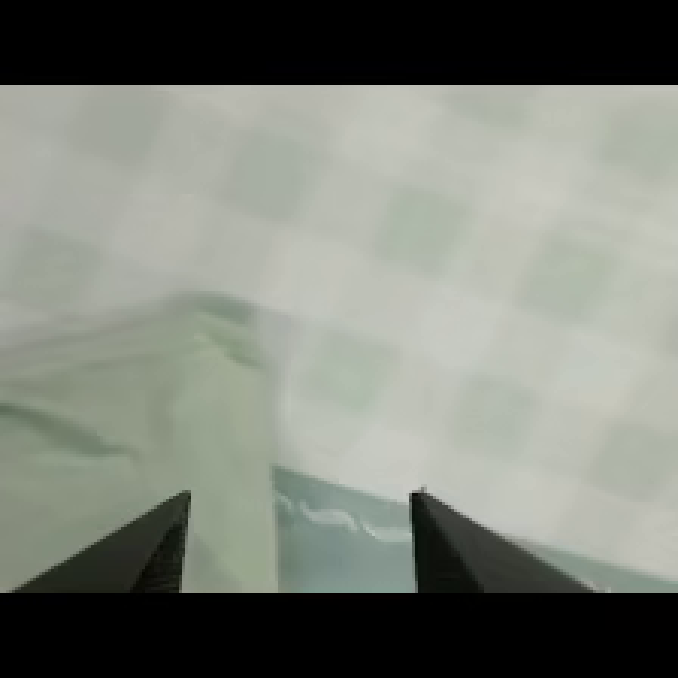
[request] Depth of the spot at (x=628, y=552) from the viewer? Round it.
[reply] Around 37 centimetres
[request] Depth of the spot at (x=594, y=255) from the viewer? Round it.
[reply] Around 35 centimetres
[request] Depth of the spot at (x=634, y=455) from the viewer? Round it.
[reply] Around 36 centimetres
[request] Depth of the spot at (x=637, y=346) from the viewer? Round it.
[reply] Around 35 centimetres
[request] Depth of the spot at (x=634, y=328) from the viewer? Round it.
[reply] Around 35 centimetres
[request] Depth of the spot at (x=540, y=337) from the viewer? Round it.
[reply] Around 35 centimetres
